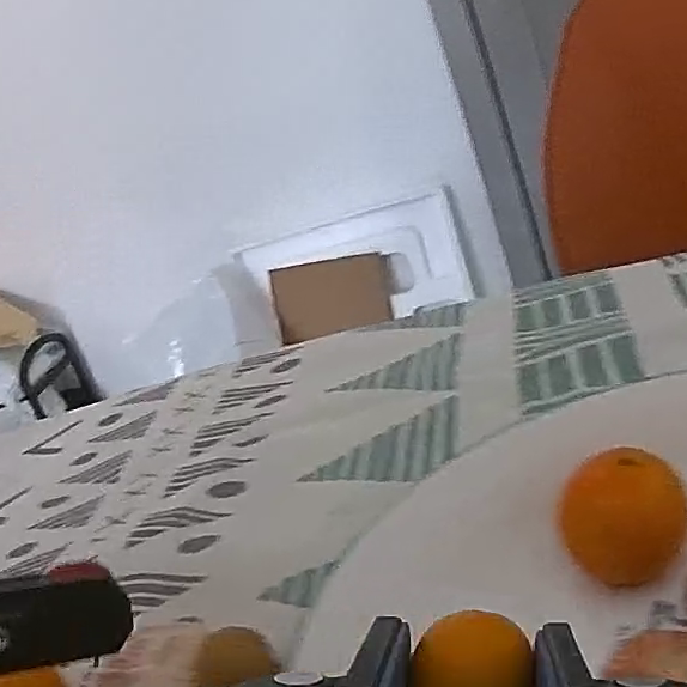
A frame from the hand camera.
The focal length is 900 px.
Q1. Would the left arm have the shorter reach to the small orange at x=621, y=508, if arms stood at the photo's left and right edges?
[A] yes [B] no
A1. [B]

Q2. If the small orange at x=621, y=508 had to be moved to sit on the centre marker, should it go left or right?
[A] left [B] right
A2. [A]

